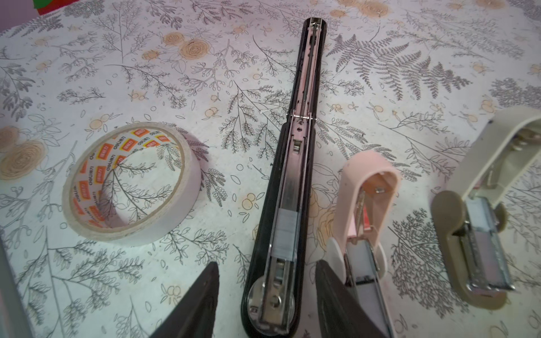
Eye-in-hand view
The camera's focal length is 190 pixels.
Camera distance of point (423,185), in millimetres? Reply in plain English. From where the picture was taken, point (423,185) is about 156 millimetres away.
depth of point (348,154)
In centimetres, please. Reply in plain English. In this image, the depth of point (348,154) is roughly 17.1 centimetres.
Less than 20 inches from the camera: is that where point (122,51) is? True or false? true
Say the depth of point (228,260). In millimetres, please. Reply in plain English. The camera sees point (228,260) at a depth of 135 millimetres.
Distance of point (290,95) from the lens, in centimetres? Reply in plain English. Along the camera's viewing axis, point (290,95) is 20.5 centimetres out.
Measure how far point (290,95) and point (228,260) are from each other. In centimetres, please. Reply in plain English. As the crow flies, point (290,95) to point (228,260) is 16.0 centimetres.
